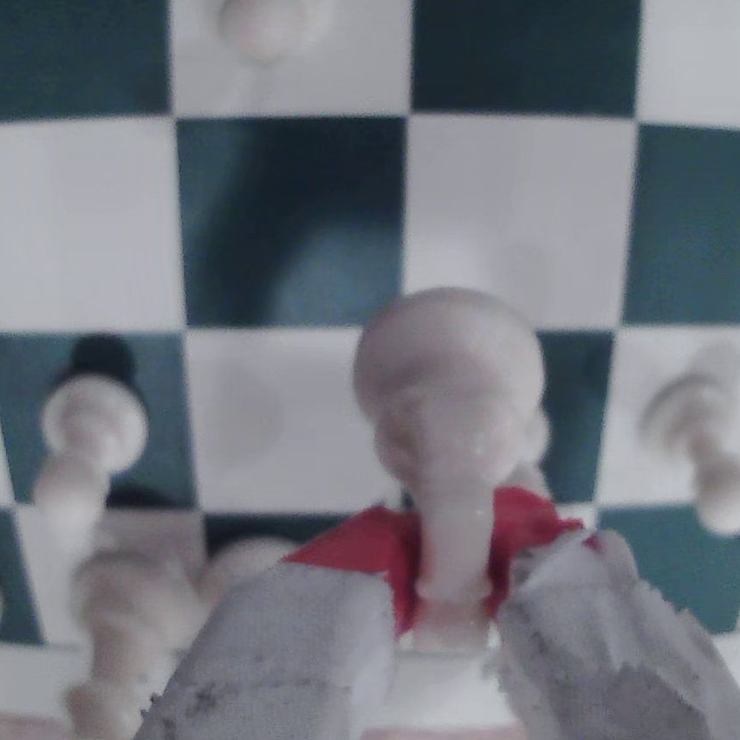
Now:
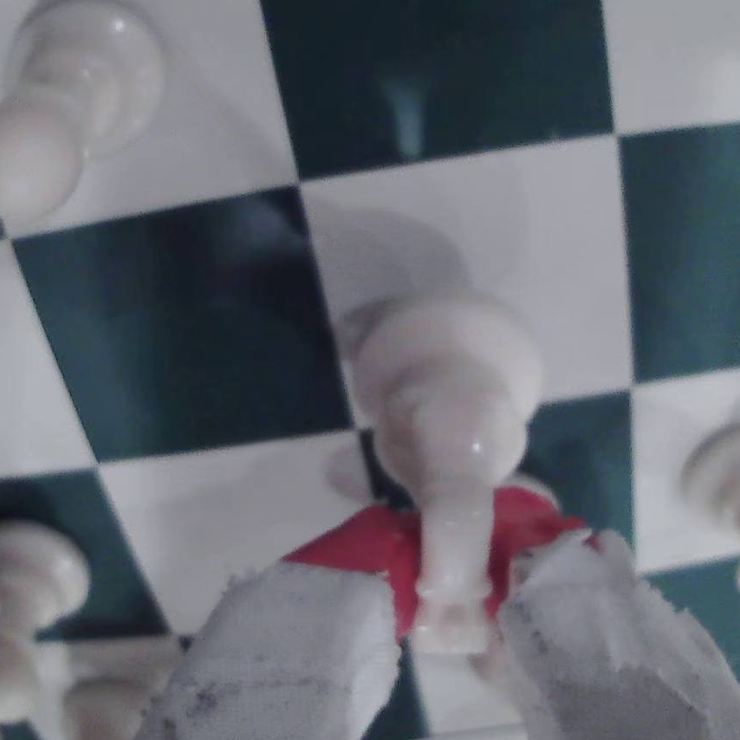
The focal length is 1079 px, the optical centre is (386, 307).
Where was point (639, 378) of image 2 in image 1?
[623, 320]
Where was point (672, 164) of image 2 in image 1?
[672, 152]
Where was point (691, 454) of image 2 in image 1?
[653, 397]
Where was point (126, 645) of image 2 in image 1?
[156, 517]
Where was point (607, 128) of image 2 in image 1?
[630, 115]
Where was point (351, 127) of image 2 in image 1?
[455, 79]
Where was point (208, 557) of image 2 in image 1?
[253, 432]
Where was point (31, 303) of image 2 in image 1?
[175, 175]
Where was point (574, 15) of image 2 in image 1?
[622, 29]
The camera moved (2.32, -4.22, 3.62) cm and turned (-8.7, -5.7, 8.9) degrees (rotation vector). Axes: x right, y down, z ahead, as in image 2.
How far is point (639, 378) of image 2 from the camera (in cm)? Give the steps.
Match in image 1: (623, 320)
Lens distortion: small
With the camera's turn undone = (623, 320) rotated by (8.7, 5.7, -8.9) degrees = (728, 107)
Disparity in y = 107 - 378 = -271 px
Pixels from centre = 107 - 307 = -200 px
Depth = (focal length * move down - pixels from centre * move ahead) / disparity = (1079 * (-4.22) - (-200) * 3.62) / (-271) = (-4553.38 - (-724)) / (-271) = -3829.38 / (-271) = 14.1 cm
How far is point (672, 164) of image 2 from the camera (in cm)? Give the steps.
Match in image 1: (672, 152)
Lens distortion: too large to triangulate
Depth by eye ~ 12.3 cm
